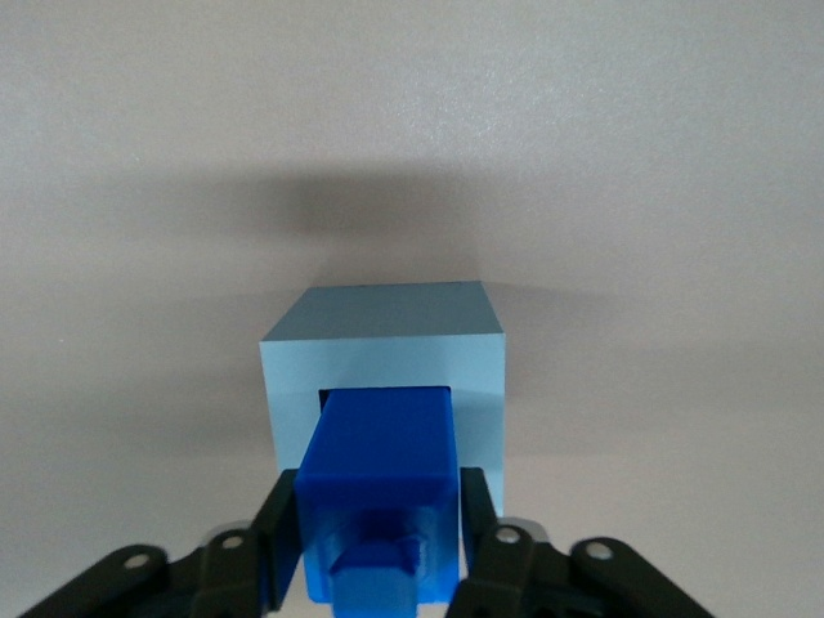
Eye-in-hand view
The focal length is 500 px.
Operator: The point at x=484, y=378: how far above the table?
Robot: Its height is 3.2 inches.
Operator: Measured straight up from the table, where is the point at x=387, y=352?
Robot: It's 3.2 inches up.
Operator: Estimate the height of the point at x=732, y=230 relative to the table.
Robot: It's 0.0 inches up.
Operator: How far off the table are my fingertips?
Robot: The drop is 4.5 inches.
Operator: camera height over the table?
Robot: It's 9.7 inches up.
